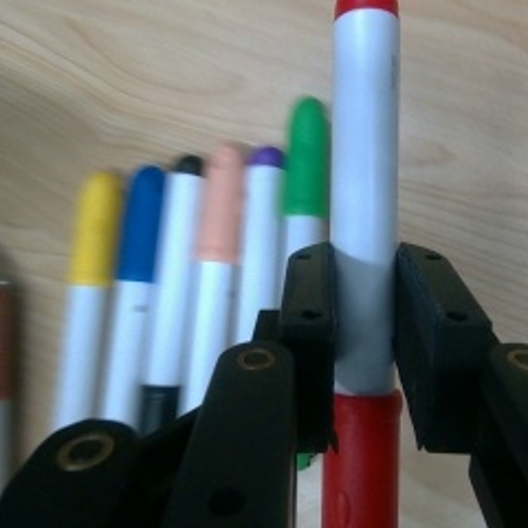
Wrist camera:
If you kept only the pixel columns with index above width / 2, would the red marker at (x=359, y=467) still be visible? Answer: yes
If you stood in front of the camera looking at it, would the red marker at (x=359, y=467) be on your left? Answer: yes
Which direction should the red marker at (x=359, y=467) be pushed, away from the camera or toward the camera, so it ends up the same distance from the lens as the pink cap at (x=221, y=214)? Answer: away from the camera
